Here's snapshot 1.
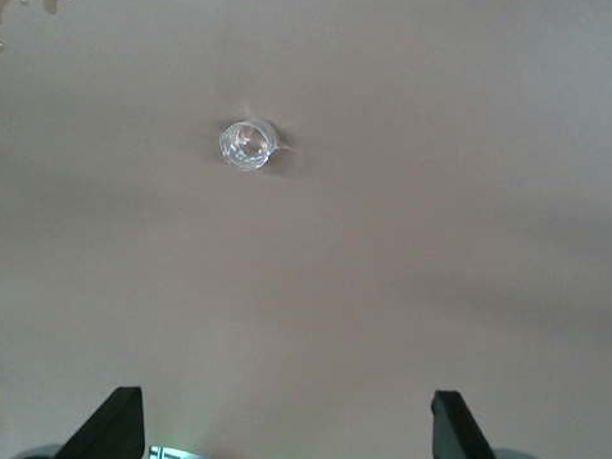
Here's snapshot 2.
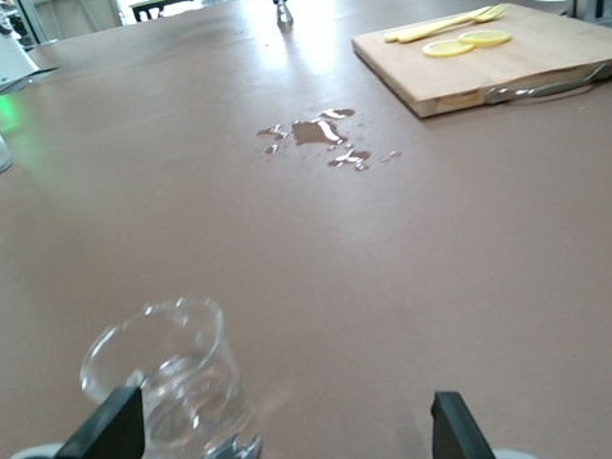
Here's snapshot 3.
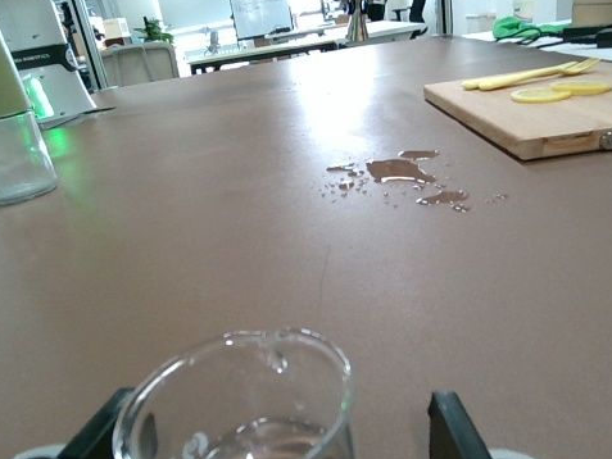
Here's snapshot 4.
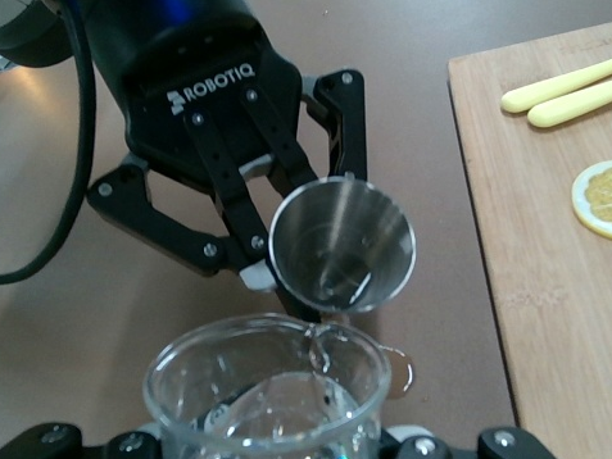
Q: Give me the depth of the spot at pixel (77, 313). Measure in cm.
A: about 38.7 cm
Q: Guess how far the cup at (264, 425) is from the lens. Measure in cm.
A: about 13.4 cm
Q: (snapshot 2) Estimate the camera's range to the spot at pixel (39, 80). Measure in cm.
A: about 103.8 cm
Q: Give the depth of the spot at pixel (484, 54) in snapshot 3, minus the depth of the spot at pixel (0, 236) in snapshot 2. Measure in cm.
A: 60.5 cm
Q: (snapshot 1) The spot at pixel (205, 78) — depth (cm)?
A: about 53.3 cm
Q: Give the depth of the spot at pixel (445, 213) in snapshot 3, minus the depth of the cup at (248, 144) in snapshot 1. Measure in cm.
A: -23.6 cm
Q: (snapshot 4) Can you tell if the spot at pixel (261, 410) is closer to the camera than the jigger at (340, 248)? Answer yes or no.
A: yes
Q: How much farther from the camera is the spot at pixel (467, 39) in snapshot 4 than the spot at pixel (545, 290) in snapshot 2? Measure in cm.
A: 22.0 cm
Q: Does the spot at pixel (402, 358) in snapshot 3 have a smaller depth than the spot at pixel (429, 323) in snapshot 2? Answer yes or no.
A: yes
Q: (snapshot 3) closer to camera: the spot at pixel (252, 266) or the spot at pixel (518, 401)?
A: the spot at pixel (518, 401)
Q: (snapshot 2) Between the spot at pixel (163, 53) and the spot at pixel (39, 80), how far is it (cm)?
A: about 26.7 cm
